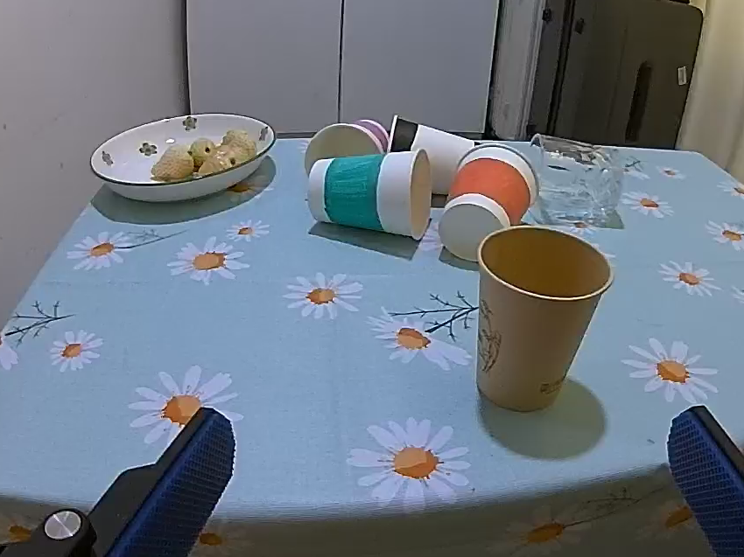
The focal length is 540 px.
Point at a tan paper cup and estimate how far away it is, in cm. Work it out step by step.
Location: (540, 272)
Opposite edges: (543, 408), (546, 228)
Size in pixels = √((546 - 543)² + (408 - 228)²) = 180 px
True size ≈ 10.3 cm
Depth = focal length · true size / size in pixels = 540 · 10.3 / 180 = 30.9 cm
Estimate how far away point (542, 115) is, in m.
1.516
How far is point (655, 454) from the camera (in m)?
0.278
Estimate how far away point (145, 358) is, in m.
0.298
